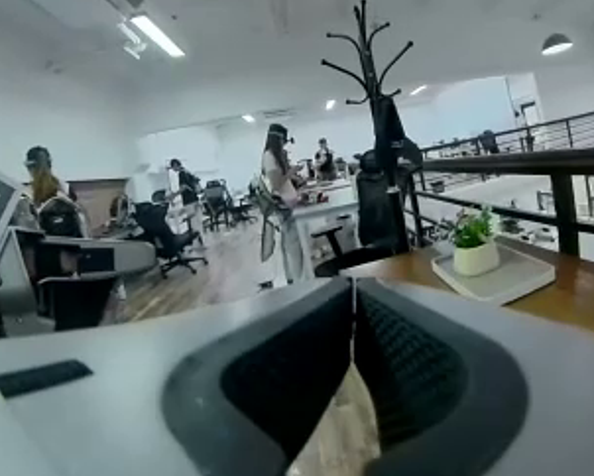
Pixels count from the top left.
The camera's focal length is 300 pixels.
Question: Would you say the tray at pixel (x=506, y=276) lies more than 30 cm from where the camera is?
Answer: Yep.

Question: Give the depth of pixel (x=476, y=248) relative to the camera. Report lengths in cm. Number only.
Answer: 73

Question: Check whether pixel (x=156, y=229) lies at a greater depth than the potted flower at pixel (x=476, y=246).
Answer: Yep.

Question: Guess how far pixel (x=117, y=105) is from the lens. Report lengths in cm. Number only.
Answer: 448

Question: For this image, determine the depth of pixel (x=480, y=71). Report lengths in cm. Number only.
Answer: 373

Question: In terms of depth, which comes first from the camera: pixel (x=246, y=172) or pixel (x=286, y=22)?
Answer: pixel (x=286, y=22)

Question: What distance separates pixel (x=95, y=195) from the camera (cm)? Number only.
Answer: 420

